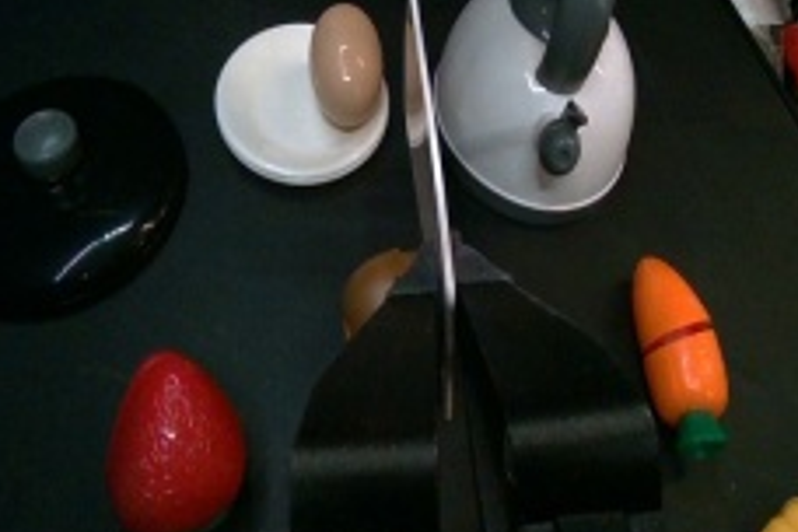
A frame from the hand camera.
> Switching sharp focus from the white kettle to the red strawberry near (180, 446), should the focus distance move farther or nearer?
Nearer.
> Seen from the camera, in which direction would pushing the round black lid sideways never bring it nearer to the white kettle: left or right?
Left.
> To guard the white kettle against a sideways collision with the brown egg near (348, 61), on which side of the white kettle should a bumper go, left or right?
Left.
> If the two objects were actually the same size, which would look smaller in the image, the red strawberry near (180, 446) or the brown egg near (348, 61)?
The brown egg.
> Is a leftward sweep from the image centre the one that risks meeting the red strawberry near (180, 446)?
Yes.
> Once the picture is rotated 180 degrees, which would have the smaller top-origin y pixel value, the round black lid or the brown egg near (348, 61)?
The round black lid.
